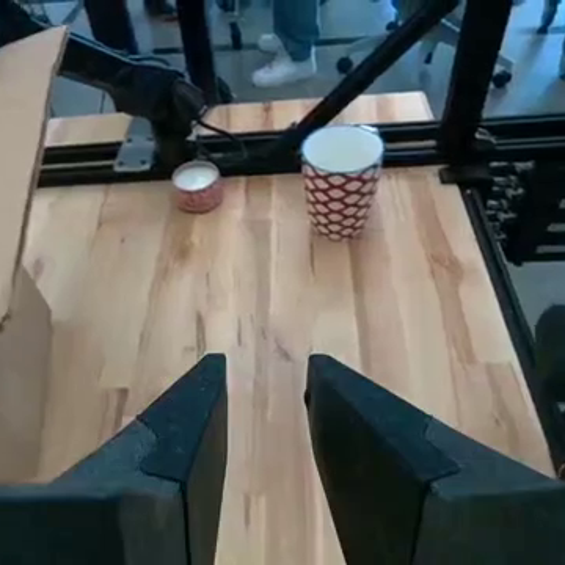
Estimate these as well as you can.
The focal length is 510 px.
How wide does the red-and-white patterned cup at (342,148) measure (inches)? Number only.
2.9
